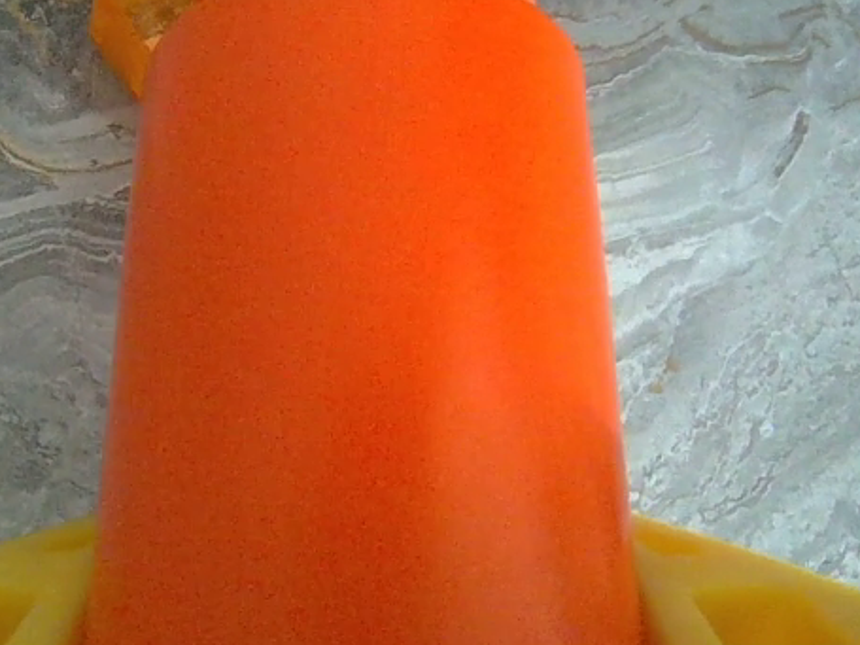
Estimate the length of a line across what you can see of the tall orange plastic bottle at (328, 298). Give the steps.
True size ~ 4.6 cm
Edge pixels: (123, 298), (609, 298)
Size in the image = 609 - 123 = 486 px
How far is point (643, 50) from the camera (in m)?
0.183
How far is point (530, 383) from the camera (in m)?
0.060
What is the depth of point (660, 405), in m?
0.177
